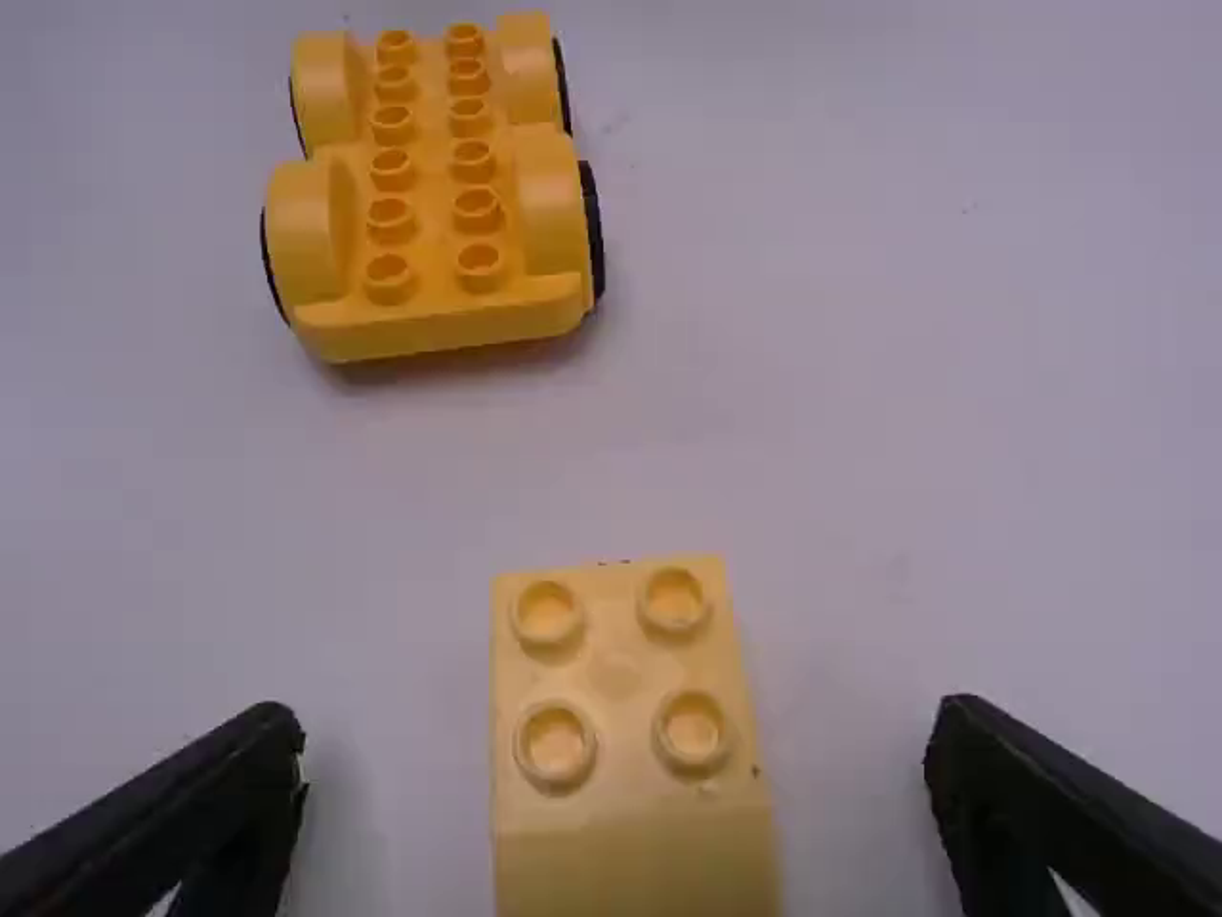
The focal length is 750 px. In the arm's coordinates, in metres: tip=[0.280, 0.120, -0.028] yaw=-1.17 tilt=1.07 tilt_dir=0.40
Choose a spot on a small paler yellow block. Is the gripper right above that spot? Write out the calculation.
Small paler yellow block: pixel (631, 784)
Spot straight below the gripper: (618, 742)
Error right in the picture ≈ 0.002 m
Error up in the picture ≈ -0.006 m
Picture right, in the arm's axes = (cos(yaw), sin(yaw)) = (cos(-1.17), sin(-1.17)) = (0.390, -0.921)
Picture up, in the arm's axes = (-sin(yaw), cos(yaw)) = (0.921, 0.390)
Move = error right * picture right + error up * picture up = 0.002 * (0.390, -0.921) + (-0.006) * (0.921, 0.390) = (-0.005, -0.004) m
Goal = tip + move = (0.280, 0.120) + (-0.005, -0.004) = (0.275, 0.116) m
Length of the move = sqrt((-0.005)^2 + (-0.004)^2) = 0.006 m
Lined up (within 0.02 m)? 0.006 < 0.02, so yes
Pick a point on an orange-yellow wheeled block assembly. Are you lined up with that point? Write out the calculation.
Orange-yellow wheeled block assembly: pixel (434, 224)
Spot straight below the gripper: (618, 742)
Error right in the picture ≈ -0.034 m
Error up in the picture ≈ 0.094 m
Picture right, in the arm's axes = (cos(yaw), sin(yaw)) = (cos(-1.17), sin(-1.17)) = (0.390, -0.921)
Picture up, in the arm's axes = (-sin(yaw), cos(yaw)) = (0.921, 0.390)
Move = error right * picture right + error up * picture up = -0.034 * (0.390, -0.921) + 0.094 * (0.921, 0.390) = (0.073, 0.068) m
Goal = tip + move = (0.280, 0.120) + (0.073, 0.068) = (0.353, 0.188) m
Length of the move = sqrt(0.073^2 + 0.068^2) = 0.100 m
Lined up (within 0.02 m)? 0.100 >= 0.02, so no
